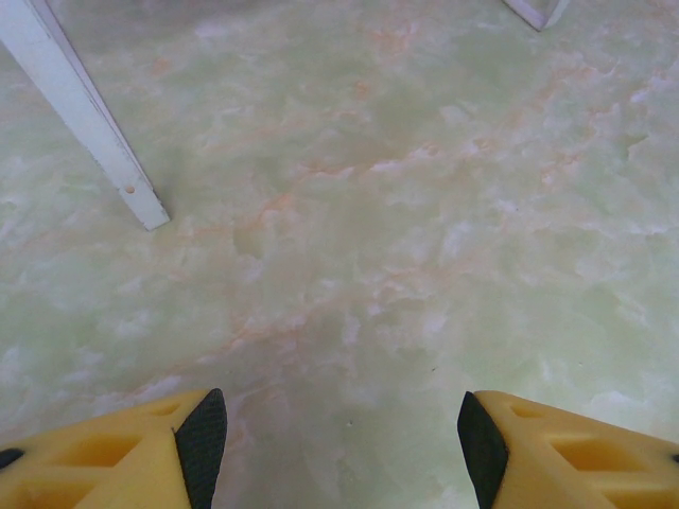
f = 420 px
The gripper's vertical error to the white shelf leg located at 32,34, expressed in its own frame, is 7 cm up.
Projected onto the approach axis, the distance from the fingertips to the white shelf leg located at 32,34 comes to 5 cm.
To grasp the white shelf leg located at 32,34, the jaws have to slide left.
